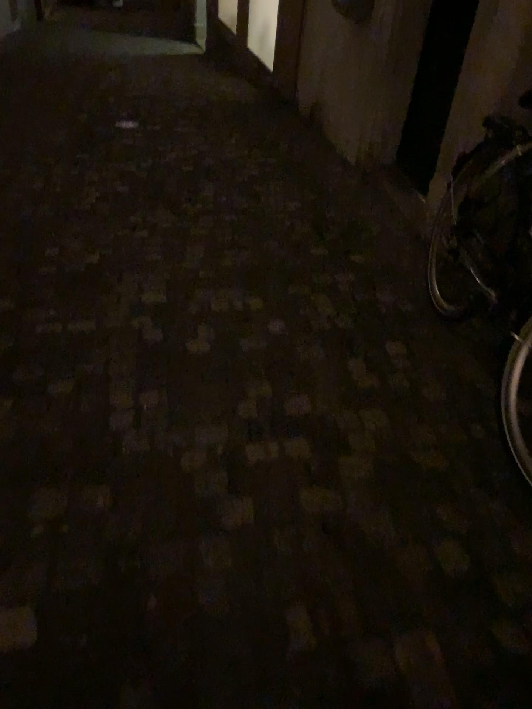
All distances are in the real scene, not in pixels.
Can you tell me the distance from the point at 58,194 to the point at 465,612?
3.15 meters

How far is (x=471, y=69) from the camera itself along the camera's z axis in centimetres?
242

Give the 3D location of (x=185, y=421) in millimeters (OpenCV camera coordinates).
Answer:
(-240, 224, 1768)

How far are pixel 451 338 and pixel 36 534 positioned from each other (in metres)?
1.62

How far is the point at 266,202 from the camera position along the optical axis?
3.49 meters

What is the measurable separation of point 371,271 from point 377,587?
1695 mm

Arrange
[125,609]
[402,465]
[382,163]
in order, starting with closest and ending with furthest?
1. [125,609]
2. [402,465]
3. [382,163]

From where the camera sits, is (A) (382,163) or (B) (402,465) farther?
(A) (382,163)

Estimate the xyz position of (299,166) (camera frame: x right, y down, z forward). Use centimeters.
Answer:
(25, -130, 420)

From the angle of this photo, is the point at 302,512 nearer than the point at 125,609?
No

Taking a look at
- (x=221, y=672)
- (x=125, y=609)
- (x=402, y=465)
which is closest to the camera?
(x=221, y=672)

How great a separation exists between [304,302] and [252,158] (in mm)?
2225

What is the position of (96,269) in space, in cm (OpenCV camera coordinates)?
(-75, -35, 263)

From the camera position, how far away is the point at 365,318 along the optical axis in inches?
91.8

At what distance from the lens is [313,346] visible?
7.08ft

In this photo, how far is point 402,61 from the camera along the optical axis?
3504mm

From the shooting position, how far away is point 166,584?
4.30ft

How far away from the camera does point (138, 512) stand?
149cm

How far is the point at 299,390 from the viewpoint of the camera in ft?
6.30

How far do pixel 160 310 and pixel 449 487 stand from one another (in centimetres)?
127

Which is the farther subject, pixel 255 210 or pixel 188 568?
pixel 255 210

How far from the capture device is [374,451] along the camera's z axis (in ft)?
5.59

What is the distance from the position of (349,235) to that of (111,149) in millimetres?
2192
